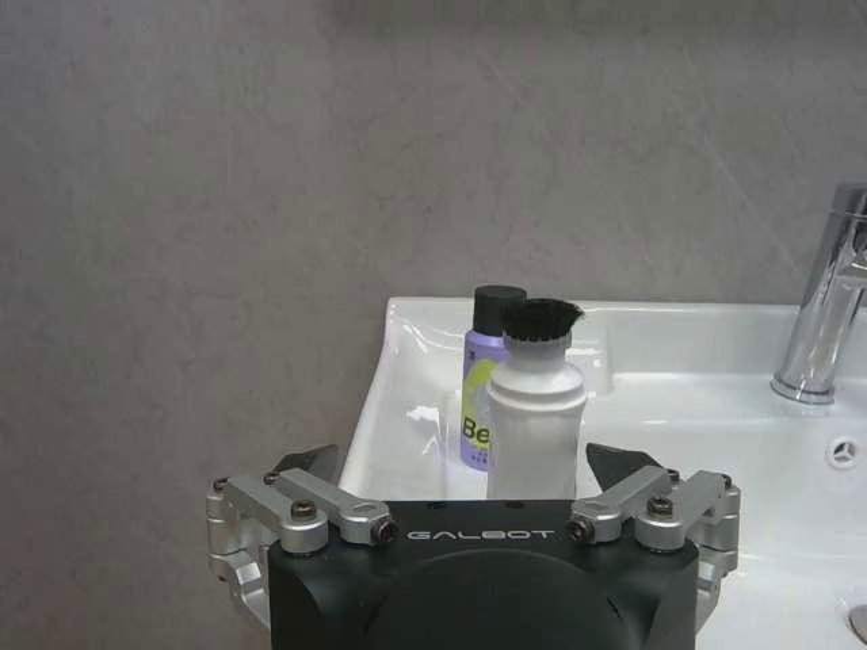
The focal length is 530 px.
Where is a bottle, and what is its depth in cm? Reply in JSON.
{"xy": [537, 393], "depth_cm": 20.4}
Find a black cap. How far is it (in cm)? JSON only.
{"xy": [539, 318], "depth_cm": 20.7}
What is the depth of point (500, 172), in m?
0.505
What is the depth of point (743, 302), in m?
0.542
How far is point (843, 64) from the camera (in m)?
0.474
